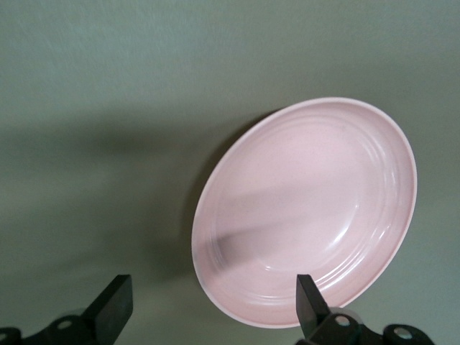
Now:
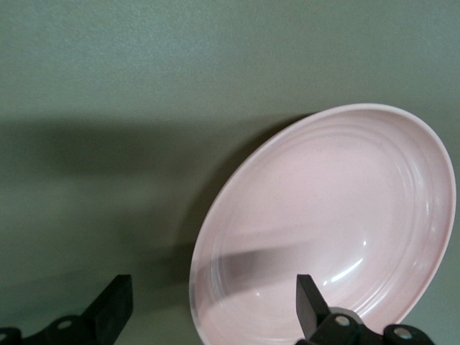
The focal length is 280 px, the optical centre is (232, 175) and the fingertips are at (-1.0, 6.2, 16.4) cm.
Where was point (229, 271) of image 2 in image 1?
[227, 245]
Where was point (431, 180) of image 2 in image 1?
[393, 152]
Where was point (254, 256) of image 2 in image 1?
[248, 233]
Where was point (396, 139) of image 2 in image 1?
[357, 121]
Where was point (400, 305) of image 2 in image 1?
[380, 260]
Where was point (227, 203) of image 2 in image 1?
[215, 190]
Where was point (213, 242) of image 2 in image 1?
[210, 222]
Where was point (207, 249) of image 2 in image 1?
[204, 229]
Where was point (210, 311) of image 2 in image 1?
[215, 277]
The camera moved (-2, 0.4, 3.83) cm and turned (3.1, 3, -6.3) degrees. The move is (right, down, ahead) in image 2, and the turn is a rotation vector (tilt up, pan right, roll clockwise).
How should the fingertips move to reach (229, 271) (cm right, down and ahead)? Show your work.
Same point in image 1: (227, 245)
Lens distortion: small
Corrected for the turn = (227, 245) rotated by (-3.1, -3, 6.3) degrees = (204, 260)
Disparity in x = 204 − 229 = -25 px
Pixels from centre = 204 − 232 = -28 px
Depth = (focal length × move right − pixels from centre × move ahead) / disparity = (280 × (-2) − (-28) × 3.83) / (-25) = (-560 − (-107.24)) / (-25) = -452.76 / (-25) = 18.1 cm
Right of the camera = (x − centre x) × depth / focal length = (229 − 232) × 18.1 / 280 = -0.2 cm
Down from the camera = (y − centre y) × depth / focal length = (271 − 175) × 18.1 / 280 = 6.2 cm
Offset = (right, down, depth) − fingertips = (-0.2, 6.2, 18.1) − (-1.0, 6.2, 16.4) = (0.8, 0.0, 1.7) cm
Between the fingers? no
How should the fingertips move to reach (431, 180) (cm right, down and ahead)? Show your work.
Same point in image 1: (393, 152)
Lens distortion: small
Corrected for the turn = (393, 152) rotated by (-3.1, -3, 6.3) degrees = (375, 184)
Disparity in x = 375 − 431 = -56 px
Pixels from centre = 375 − 232 = 143 px
Depth = (focal length × move right − pixels from centre × move ahead) / disparity = (280 × (-2) − 143 × 3.83) / (-56) = (-560 − 547.69) / (-56) = -1107.69 / (-56) = 19.8 cm
Right of the camera ≈ 14.3 cm
Down from the camera ≈ 0.4 cm
Offset = (right, down, depth) − fingertips = (14.3, 0.4, 19.8) − (-1.0, 6.2, 16.4) = (15.3, -5.8, 3.4) cm
Between the fingers? no
